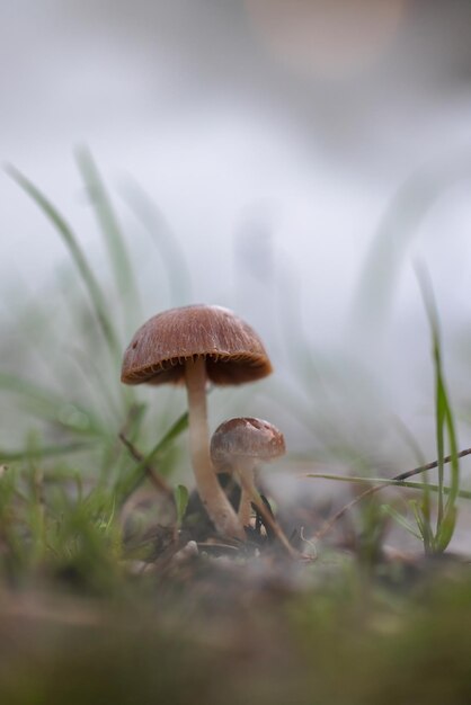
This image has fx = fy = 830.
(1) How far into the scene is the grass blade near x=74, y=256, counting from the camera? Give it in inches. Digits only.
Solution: 6.7
